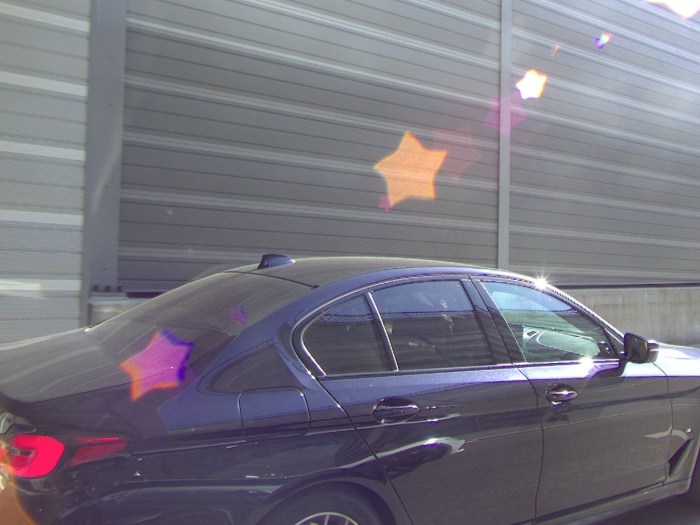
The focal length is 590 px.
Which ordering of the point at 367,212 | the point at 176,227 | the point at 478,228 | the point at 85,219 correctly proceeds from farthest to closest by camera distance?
the point at 478,228 > the point at 367,212 > the point at 176,227 > the point at 85,219

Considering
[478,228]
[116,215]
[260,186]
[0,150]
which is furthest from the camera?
[478,228]

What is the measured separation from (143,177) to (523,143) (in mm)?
5032

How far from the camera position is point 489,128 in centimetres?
767

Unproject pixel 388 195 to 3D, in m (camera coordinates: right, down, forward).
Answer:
(0.43, -0.74, 6.78)

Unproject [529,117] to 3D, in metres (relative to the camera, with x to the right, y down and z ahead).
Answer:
(2.38, -1.87, 8.04)

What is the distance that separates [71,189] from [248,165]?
68.9 inches

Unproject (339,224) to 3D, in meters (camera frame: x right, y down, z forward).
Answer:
(-0.13, -0.40, 6.42)

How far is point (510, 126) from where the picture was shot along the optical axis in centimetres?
785

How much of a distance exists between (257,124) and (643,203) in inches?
258

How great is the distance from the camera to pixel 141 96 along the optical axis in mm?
5234

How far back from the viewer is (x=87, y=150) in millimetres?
4660

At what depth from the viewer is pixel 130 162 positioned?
521cm

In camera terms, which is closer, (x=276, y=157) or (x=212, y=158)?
(x=212, y=158)

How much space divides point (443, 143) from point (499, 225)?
1293mm

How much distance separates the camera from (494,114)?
769 centimetres

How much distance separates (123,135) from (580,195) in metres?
6.33

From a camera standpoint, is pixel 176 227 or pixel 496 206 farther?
pixel 496 206

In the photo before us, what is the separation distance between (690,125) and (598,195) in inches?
109

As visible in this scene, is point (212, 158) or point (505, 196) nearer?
point (212, 158)

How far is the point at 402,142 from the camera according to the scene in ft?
22.5

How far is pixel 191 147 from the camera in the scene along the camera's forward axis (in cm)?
550

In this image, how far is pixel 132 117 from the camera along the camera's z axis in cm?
519
